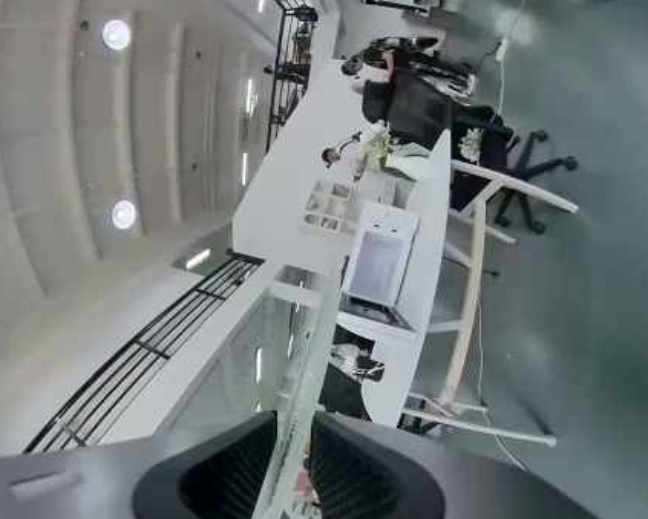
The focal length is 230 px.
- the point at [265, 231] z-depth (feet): 15
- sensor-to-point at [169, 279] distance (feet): 13
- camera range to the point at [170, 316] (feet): 11
